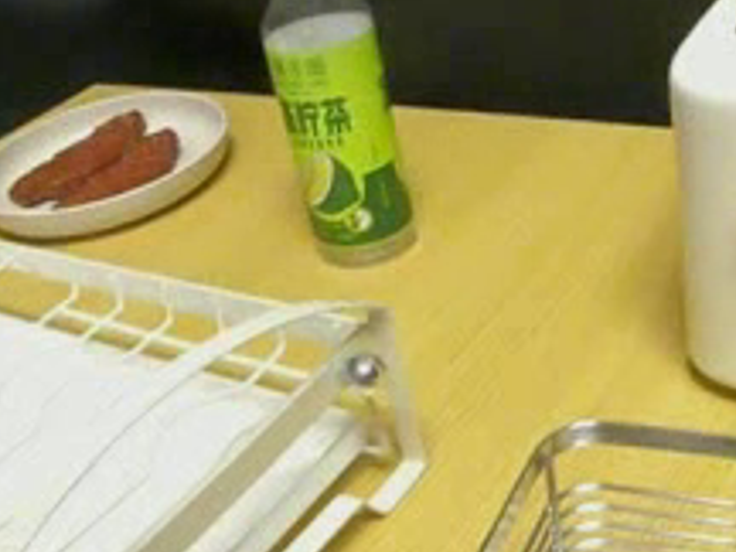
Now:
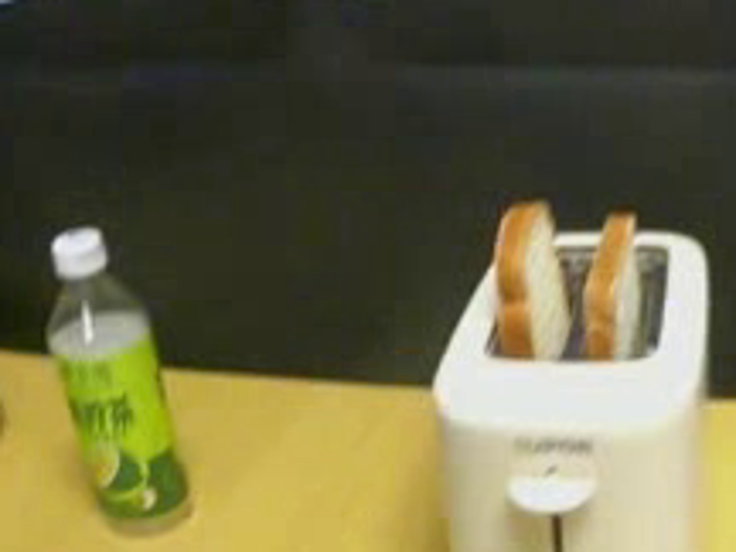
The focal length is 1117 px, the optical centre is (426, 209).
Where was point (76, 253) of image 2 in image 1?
out of view
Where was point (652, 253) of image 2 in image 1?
out of view
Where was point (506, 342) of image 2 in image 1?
out of view
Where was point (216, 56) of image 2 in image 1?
out of view
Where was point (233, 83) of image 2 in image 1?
out of view
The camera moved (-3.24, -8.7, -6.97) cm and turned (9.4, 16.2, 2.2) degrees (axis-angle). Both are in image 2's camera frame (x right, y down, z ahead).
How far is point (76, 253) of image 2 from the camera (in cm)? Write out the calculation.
In image 1: out of view, so can't triangulate
Estimated depth ~ 60.0 cm
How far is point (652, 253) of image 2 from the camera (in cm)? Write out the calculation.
In image 1: out of view, so can't triangulate
Estimated depth ~ 63.1 cm
